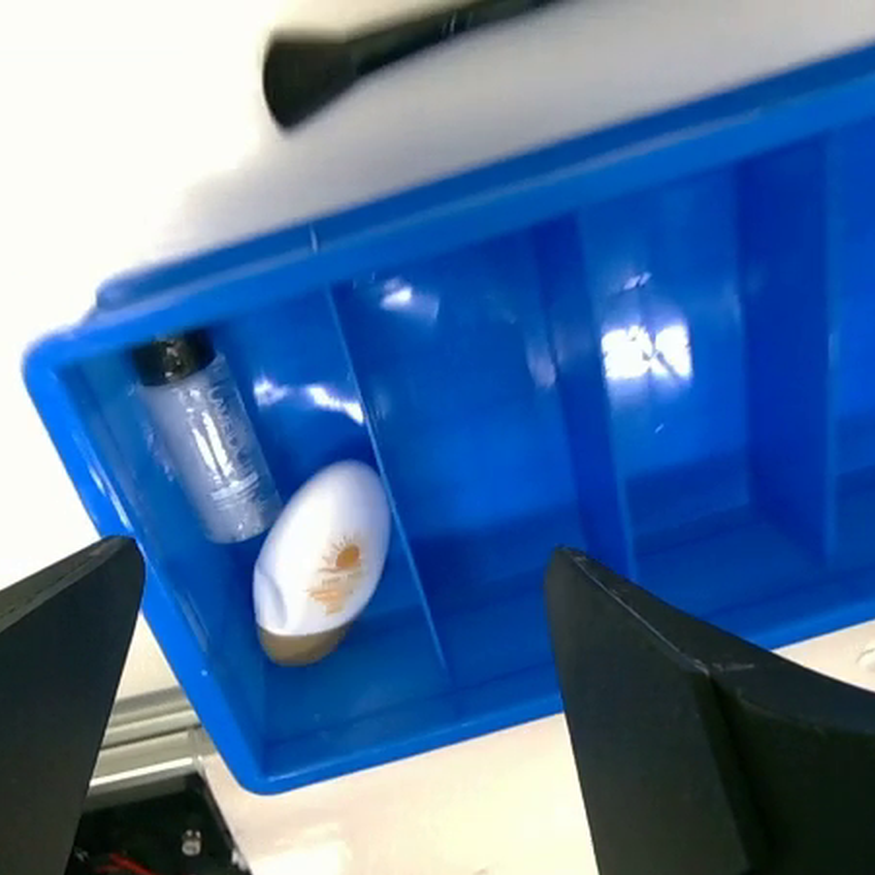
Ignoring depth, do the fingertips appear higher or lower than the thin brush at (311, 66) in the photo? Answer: Lower.
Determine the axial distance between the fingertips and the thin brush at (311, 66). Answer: 186mm.
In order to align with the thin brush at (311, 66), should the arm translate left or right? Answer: Left.
